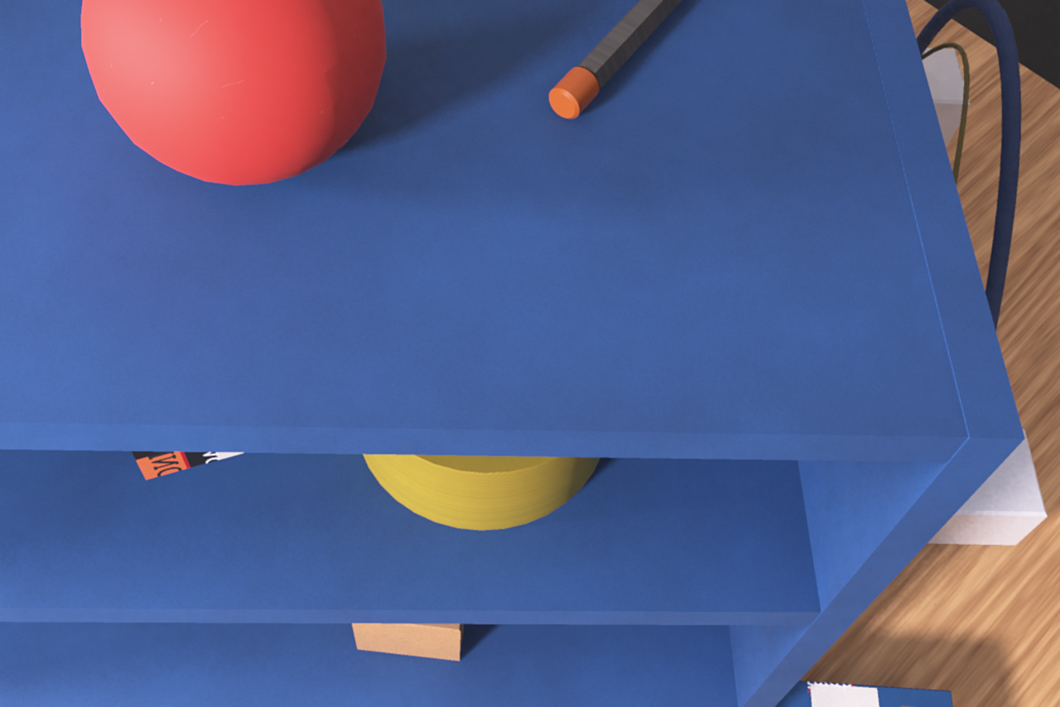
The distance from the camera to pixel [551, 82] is 351 mm.
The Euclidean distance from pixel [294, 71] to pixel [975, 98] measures 818 mm.
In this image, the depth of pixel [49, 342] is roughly 292 mm.
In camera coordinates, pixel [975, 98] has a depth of 956 mm.
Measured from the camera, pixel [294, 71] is 275 mm away.
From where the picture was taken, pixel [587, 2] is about 371 mm away.
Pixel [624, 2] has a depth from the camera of 372 mm.
